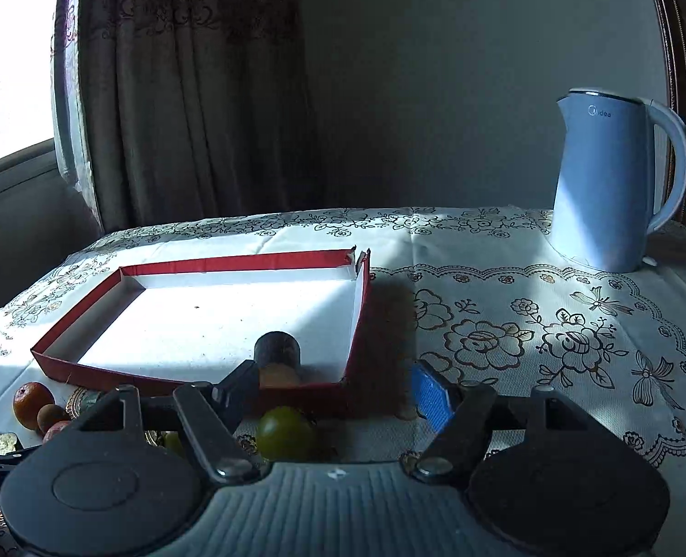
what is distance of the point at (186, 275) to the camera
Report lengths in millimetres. around 385 mm
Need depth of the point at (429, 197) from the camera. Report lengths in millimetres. around 1182 mm
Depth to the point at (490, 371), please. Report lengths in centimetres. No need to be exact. around 24 cm
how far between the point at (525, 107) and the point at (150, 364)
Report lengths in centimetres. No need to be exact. around 119 cm
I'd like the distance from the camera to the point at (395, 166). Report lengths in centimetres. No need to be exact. around 119 cm
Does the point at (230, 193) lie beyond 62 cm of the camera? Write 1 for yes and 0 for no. 1
